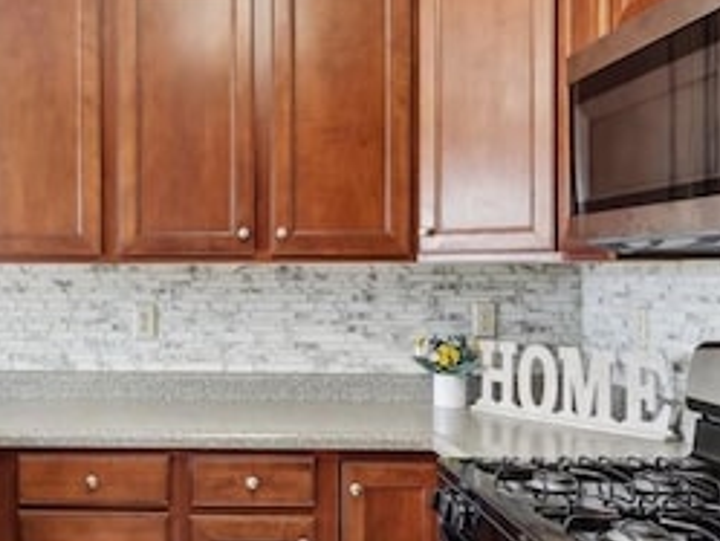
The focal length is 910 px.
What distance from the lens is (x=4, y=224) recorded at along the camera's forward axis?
244cm

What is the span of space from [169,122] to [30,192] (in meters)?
0.44

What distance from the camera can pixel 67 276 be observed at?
2.79m

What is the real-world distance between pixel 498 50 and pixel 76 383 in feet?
5.18

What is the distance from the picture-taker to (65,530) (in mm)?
2260

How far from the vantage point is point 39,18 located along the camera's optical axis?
2.46 meters

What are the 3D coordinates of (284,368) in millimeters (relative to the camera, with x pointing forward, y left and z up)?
(2893, 249, -314)

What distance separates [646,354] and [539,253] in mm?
430

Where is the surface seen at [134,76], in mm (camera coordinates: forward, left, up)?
(2518, 646, 554)

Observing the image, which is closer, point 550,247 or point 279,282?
point 550,247

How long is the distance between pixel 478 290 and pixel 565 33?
0.89 meters

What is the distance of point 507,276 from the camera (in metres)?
2.99

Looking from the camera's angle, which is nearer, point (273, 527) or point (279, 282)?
point (273, 527)

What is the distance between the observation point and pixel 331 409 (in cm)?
273

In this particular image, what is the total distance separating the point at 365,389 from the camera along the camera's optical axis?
291 cm

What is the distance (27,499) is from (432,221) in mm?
1318

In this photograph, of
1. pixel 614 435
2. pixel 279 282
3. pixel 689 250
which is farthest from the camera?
pixel 279 282

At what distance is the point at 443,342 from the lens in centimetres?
276

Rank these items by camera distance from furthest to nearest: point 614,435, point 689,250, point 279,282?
point 279,282 → point 614,435 → point 689,250

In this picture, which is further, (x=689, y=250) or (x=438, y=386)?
(x=438, y=386)

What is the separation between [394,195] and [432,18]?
49cm

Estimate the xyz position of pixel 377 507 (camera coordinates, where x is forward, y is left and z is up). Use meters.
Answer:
(2.36, -0.03, -0.61)

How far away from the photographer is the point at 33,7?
2.46m
